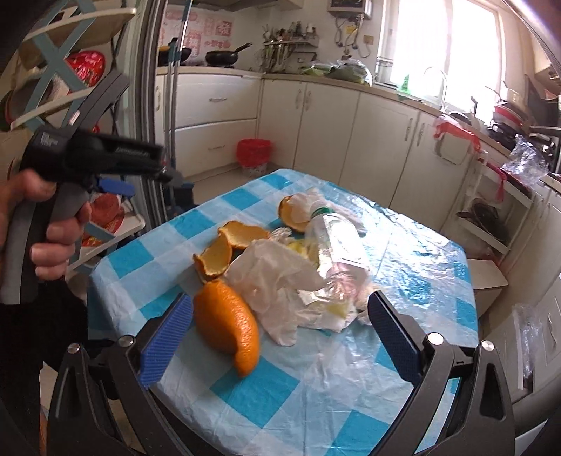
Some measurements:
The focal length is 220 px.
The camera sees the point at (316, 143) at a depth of 132.2 cm.
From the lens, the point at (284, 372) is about 16.2 cm away.
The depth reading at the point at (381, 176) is 115.8 cm.
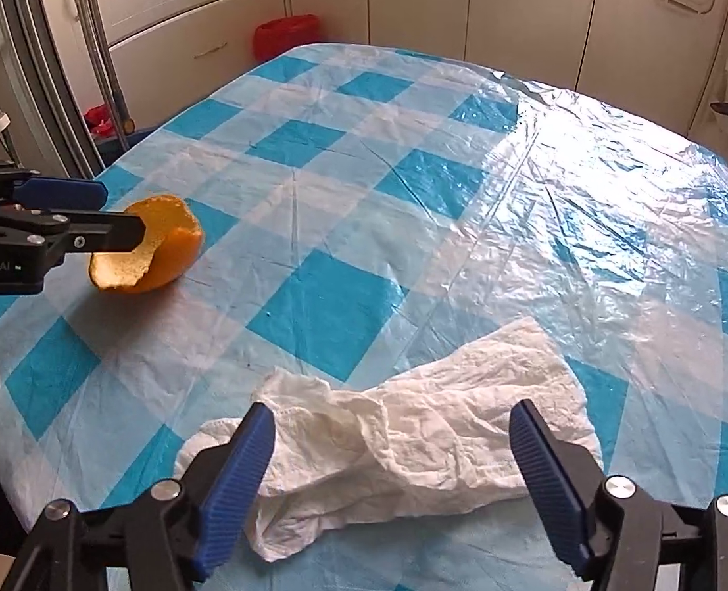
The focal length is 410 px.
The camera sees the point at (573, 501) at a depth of 6.5 cm.
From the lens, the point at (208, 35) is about 108.4 cm away.
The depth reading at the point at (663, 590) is 8.6 cm.
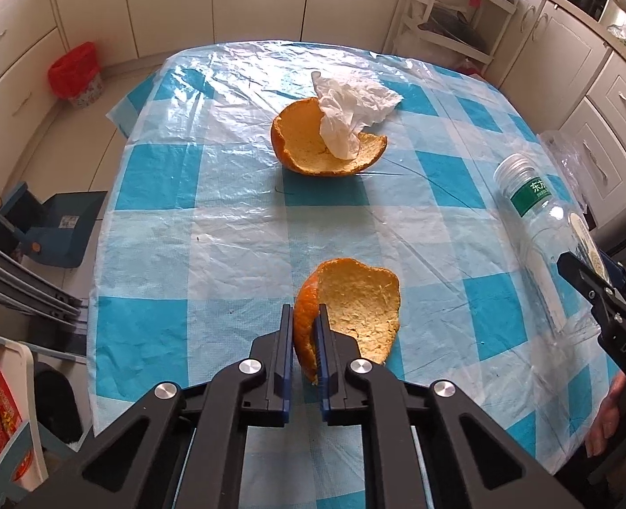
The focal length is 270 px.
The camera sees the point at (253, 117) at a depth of 19.1 cm.
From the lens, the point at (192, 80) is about 19.9 cm away.
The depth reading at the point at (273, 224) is 15.7 cm.
